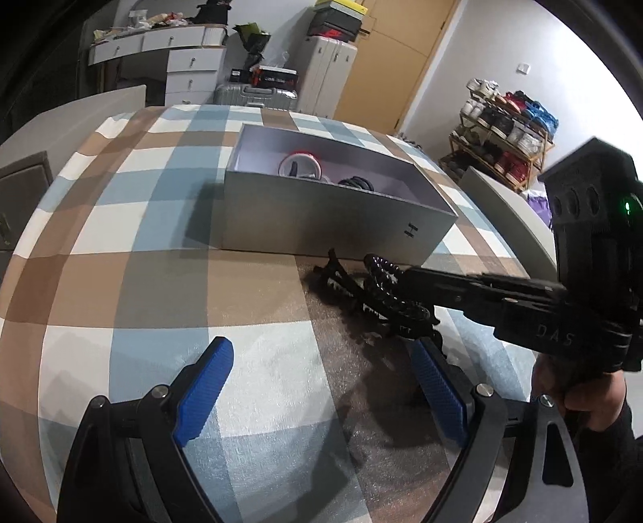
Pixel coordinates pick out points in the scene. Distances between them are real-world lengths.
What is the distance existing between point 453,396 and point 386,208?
130mm

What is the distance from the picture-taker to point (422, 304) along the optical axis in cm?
15.1

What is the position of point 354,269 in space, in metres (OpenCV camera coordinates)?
(0.026, -0.004, 0.197)

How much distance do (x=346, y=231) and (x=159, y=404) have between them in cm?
15.5

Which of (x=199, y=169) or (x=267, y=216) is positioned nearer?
(x=267, y=216)

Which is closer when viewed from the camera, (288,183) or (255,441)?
(255,441)

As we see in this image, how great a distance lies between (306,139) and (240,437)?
23.2cm

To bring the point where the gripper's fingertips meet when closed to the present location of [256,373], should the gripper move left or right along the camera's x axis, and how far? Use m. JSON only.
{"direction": "left", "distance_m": 0.035}

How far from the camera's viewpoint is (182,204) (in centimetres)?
18.6

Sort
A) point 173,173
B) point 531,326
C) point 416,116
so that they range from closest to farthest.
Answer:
point 531,326
point 173,173
point 416,116

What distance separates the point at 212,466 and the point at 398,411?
110mm

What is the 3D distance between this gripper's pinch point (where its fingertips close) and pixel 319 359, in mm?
18

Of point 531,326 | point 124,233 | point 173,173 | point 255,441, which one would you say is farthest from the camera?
point 173,173

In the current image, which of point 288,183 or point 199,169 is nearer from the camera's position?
point 288,183

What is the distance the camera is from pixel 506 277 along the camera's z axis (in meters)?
0.14

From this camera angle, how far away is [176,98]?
1056 millimetres

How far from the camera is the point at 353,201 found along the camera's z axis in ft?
0.51

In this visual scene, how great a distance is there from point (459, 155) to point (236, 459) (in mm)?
1961

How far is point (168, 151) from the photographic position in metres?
0.24

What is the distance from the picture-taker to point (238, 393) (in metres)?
0.11

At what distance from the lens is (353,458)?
0.347 feet

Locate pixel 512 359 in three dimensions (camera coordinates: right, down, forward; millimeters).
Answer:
(195, 87, 187)

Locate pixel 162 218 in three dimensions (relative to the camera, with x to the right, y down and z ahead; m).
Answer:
(-0.132, -0.047, 0.170)

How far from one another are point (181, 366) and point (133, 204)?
157mm

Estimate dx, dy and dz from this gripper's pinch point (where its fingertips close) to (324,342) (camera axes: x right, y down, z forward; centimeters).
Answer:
(0.2, 0.6, 1.8)

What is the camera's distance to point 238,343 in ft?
0.43

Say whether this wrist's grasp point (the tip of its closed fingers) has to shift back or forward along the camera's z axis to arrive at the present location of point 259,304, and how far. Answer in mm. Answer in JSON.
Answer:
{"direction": "forward", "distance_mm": 21}
